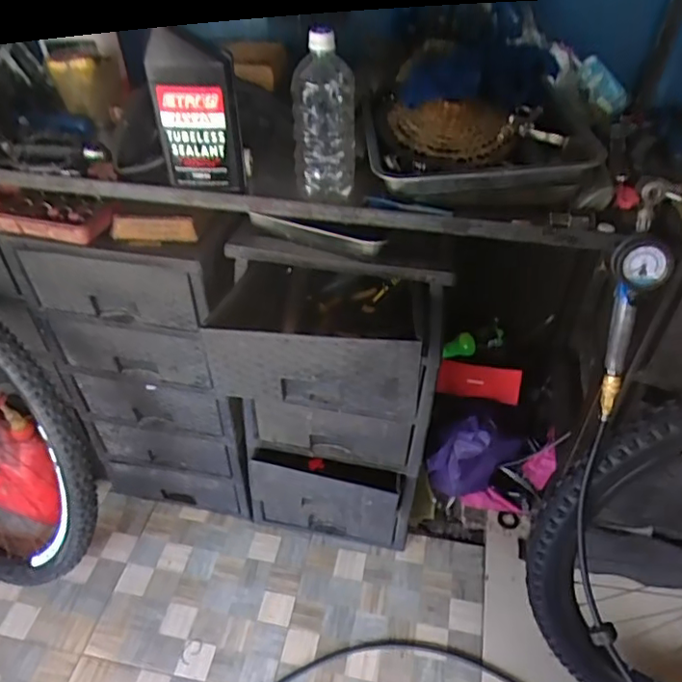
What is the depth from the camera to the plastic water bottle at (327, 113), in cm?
79.8
